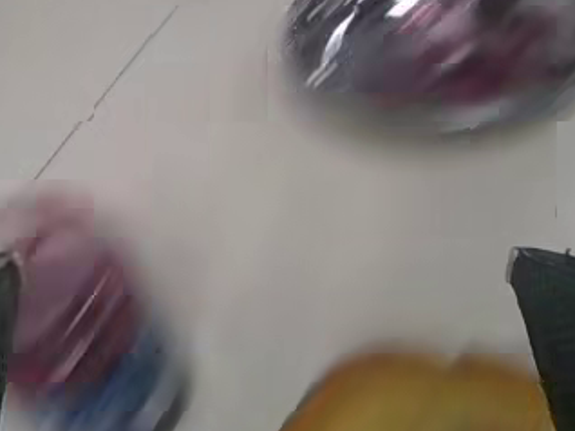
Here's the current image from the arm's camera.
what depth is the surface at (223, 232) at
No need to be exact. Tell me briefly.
282 mm or so.
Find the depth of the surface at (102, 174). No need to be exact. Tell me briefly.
The depth is 317 mm.
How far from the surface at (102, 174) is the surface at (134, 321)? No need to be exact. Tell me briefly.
About 140 mm apart.
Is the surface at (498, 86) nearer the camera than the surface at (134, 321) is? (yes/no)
no
